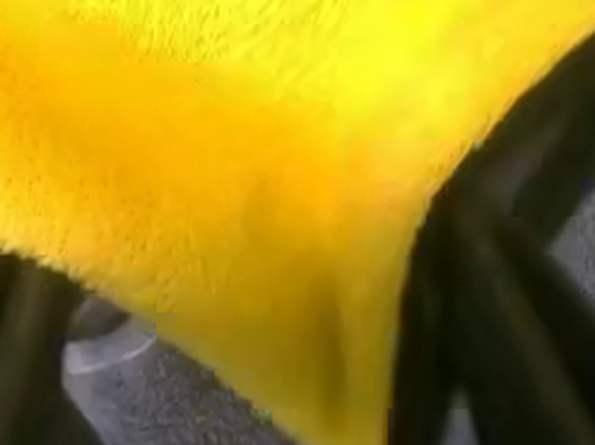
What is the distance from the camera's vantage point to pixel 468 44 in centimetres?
13.6

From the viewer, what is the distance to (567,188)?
0.507 ft

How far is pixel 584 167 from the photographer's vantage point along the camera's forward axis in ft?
0.506

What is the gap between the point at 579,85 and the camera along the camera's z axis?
0.502ft

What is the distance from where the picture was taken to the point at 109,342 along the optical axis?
0.464 ft

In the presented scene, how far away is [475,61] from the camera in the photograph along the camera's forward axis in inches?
5.37
